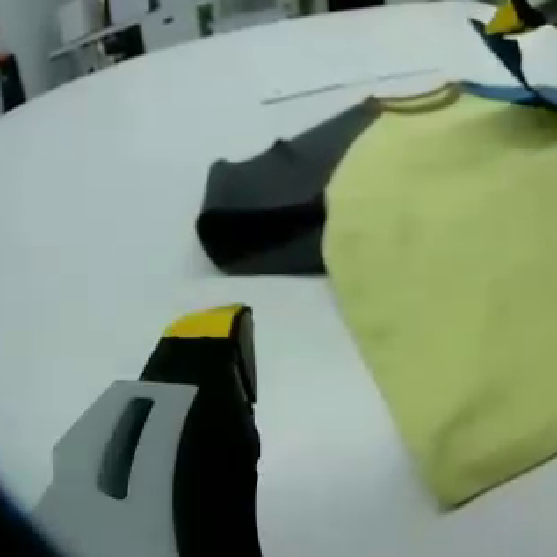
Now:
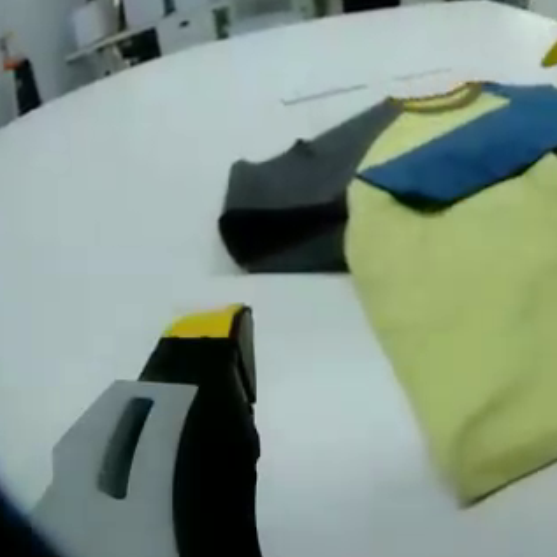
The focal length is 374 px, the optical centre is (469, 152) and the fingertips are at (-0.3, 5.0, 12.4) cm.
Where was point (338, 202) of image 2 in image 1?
[316, 204]
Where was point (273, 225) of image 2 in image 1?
[251, 227]
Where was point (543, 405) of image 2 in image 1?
[521, 410]
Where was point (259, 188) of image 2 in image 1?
[238, 189]
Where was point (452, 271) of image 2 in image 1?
[430, 274]
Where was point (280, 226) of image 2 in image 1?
[259, 228]
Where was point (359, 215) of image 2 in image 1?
[337, 216]
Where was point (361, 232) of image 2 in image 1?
[339, 234]
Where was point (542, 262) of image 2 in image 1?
[518, 266]
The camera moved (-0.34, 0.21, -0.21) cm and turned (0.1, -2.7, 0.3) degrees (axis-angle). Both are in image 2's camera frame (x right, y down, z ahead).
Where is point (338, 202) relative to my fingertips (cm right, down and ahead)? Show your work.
Same point in image 1: (316, 204)
Lens distortion: small
With the camera's turn undone = (316, 204) rotated by (-0.1, 2.7, -0.3) degrees = (336, 204)
Shift in x = 336 - 338 = -2 px, too small to triangulate
Estimated depth ≈ 29.0 cm
Right of the camera ≈ -10.7 cm
Down from the camera ≈ 4.1 cm
From the fingertips = (right, down, depth) - fingertips = (-10.7, 4.1, 29.0) - (-0.3, 5.0, 12.4) = (-10.4, -0.9, 16.6) cm
Between the fingers? no
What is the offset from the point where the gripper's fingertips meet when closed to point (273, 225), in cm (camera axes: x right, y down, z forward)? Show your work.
Same point in image 1: (251, 227)
Lens distortion: too large to triangulate
Estimated depth ≈ 25.5 cm
Right of the camera ≈ -15.1 cm
Down from the camera ≈ 5.6 cm
From the fingertips = (right, down, depth) - fingertips = (-15.1, 5.6, 25.5) - (-0.3, 5.0, 12.4) = (-14.8, 0.6, 13.1) cm
Between the fingers? no
